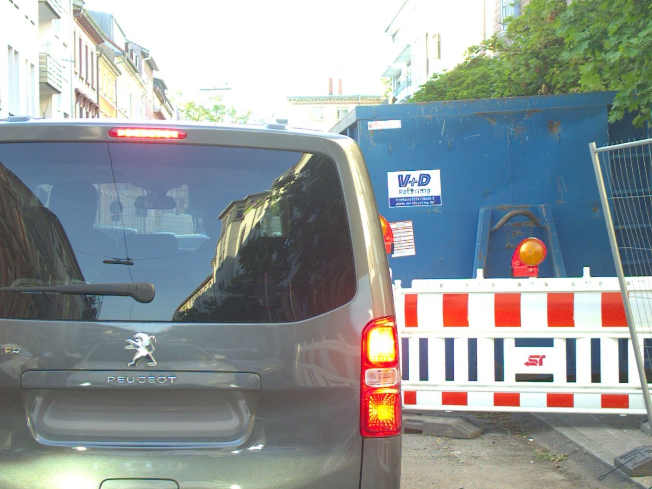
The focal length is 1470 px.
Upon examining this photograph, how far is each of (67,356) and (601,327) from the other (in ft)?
21.4

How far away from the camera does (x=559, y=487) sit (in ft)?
29.5

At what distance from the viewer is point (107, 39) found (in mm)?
68723

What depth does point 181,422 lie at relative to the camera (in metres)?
4.81

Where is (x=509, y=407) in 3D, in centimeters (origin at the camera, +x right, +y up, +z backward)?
(135, -119, -1084)

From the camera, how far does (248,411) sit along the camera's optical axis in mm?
4872

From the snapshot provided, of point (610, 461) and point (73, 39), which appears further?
point (73, 39)

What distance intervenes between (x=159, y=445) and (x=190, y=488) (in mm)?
175

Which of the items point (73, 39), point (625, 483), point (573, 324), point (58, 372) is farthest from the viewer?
point (73, 39)

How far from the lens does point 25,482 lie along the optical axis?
4757 mm

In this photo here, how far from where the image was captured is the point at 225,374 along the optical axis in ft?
15.7

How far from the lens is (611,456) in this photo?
10119mm

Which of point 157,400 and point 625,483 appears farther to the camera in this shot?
point 625,483

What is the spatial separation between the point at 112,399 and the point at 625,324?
6447 mm

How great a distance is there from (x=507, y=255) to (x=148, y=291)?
7.80 meters

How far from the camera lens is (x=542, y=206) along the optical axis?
40.6 feet

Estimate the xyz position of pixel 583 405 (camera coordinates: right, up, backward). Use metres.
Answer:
(1.87, -1.16, -10.66)

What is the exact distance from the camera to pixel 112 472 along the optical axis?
188 inches

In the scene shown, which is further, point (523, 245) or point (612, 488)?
point (523, 245)

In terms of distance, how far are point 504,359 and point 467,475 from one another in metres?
3.20

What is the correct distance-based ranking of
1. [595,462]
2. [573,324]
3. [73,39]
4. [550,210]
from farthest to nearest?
[73,39], [550,210], [573,324], [595,462]

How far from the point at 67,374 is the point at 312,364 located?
796 millimetres

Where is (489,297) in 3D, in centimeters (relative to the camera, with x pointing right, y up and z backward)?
(122, -39, -1093)
